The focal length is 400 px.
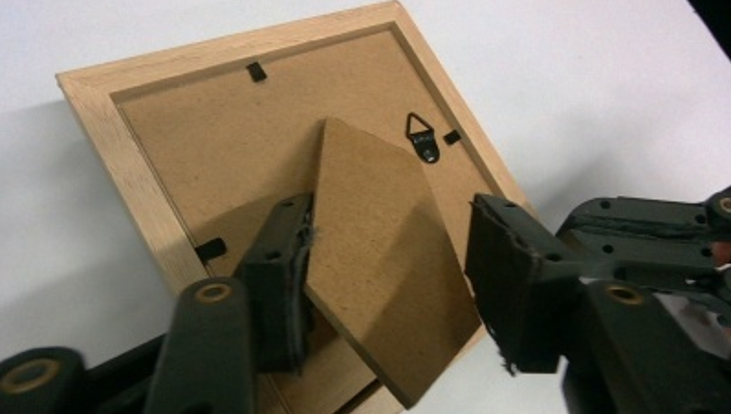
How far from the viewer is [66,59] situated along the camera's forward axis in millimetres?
129

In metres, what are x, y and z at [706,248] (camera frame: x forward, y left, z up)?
(0.126, -0.107, -0.013)

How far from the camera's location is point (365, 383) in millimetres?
107

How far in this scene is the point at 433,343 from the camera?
0.07 metres

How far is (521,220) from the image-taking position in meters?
0.08

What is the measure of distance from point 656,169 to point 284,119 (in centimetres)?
24.3

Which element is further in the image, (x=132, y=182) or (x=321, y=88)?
(x=321, y=88)

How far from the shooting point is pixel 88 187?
12.0 centimetres

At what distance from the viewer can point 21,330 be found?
0.10 metres

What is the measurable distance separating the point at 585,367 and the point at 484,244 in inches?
1.17

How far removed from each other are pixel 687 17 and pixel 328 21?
0.36 meters

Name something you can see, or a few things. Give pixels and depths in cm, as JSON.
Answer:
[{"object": "easel stand", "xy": [381, 268], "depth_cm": 8.0}]

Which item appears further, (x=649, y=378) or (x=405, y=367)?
(x=405, y=367)

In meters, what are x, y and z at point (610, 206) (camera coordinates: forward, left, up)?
(0.131, -0.080, 0.000)

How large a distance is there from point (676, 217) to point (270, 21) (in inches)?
6.55

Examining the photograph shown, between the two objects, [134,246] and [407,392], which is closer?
[407,392]

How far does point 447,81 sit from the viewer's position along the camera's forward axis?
0.15 m

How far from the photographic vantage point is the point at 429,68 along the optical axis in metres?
0.15
